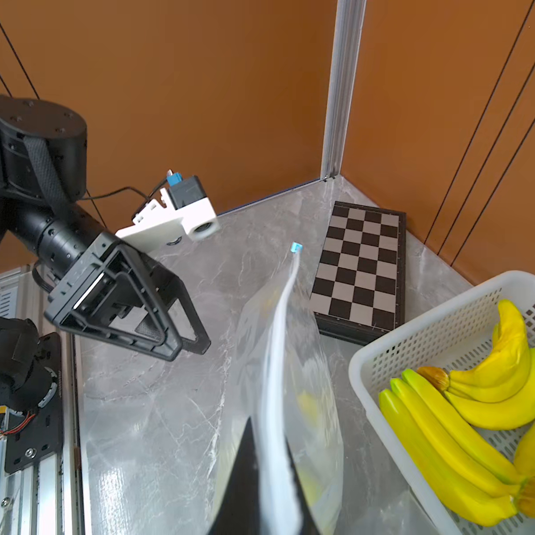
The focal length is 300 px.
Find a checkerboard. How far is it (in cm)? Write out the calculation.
Location: (358, 288)
Opposite edges: (318, 268), (404, 280)
Apparent span = √((404 - 318)² + (280 - 268)²) = 87 px
Actual span ≈ 15.8 cm
Depth = focal length × actual span / apparent span = 300 × 15.8 / 87 = 54.5 cm
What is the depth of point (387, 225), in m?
0.654
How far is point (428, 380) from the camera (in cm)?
44.0
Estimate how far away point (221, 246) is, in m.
0.687
